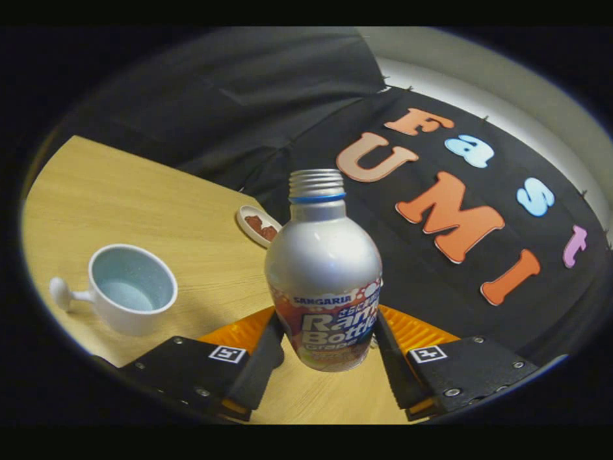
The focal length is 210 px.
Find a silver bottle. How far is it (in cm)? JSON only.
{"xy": [324, 265], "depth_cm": 9.2}
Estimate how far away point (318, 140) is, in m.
0.862
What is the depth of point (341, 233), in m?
0.100
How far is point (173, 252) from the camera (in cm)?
27.5
